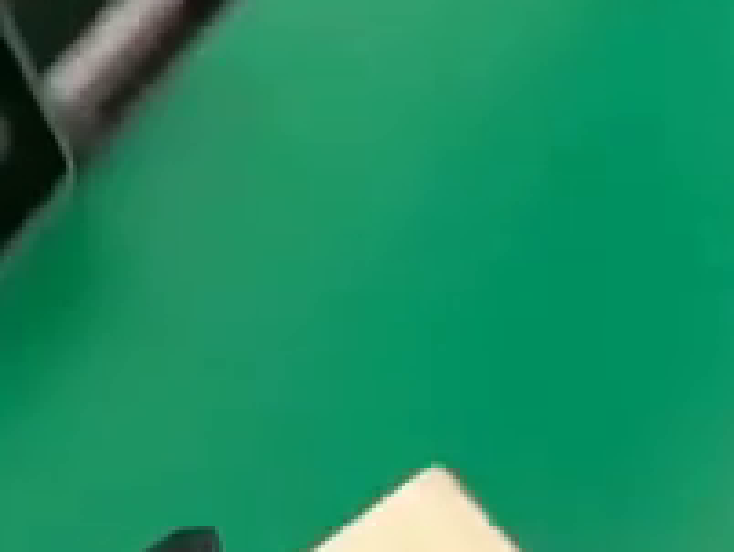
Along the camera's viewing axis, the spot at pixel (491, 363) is 198 mm out.
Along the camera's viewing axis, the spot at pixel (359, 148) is 229 mm out.
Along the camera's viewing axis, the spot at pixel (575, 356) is 198 mm out.
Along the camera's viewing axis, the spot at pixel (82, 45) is 230 mm out.
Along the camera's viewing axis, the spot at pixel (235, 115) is 236 mm out.
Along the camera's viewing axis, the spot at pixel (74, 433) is 196 mm out.
